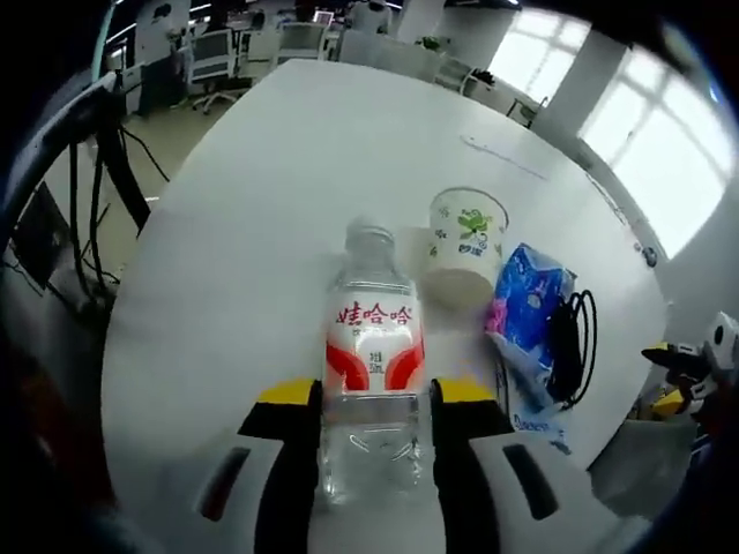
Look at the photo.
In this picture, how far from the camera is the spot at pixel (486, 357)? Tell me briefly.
I'd estimate 6.9 in.
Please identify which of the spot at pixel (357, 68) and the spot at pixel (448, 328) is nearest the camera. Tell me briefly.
The spot at pixel (448, 328) is closest.
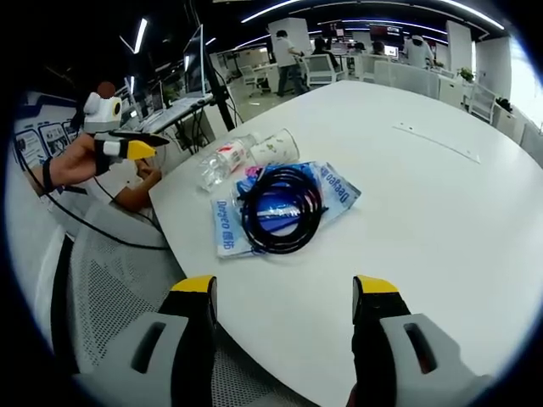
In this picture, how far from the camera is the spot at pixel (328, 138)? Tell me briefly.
I'd estimate 15.8 in.
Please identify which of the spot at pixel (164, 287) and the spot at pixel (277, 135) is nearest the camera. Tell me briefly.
The spot at pixel (164, 287) is closest.
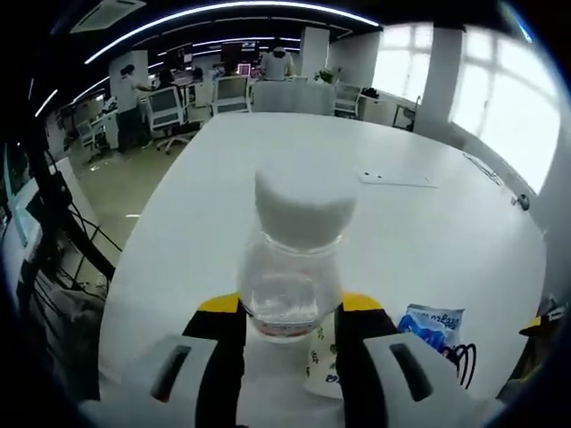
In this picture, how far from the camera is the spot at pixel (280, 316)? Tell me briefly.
I'd estimate 3.1 in.
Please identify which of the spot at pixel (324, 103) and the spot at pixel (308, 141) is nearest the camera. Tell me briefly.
The spot at pixel (308, 141) is closest.
